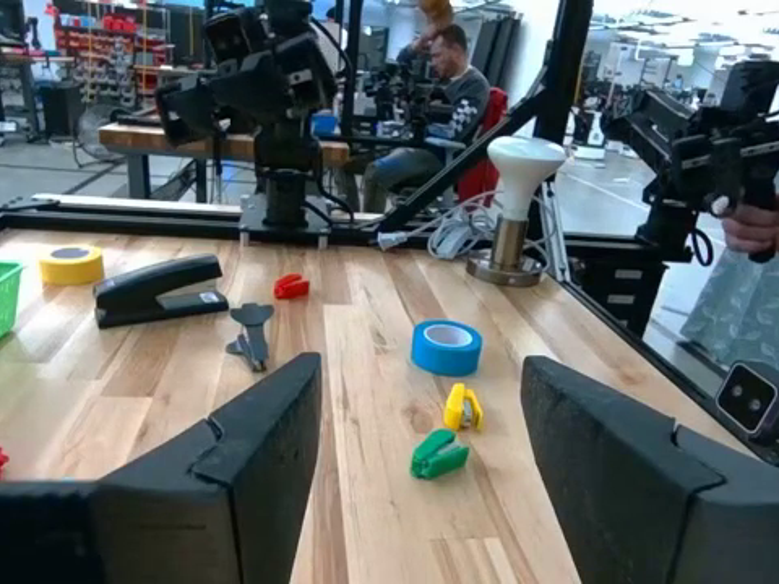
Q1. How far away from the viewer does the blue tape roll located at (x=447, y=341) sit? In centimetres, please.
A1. About 47.5 centimetres.

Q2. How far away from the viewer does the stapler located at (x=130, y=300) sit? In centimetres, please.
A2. About 47.7 centimetres.

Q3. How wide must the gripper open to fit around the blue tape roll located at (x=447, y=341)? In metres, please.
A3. About 0.059 metres.

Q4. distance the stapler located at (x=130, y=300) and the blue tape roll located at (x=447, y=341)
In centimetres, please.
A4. About 29.0 centimetres.

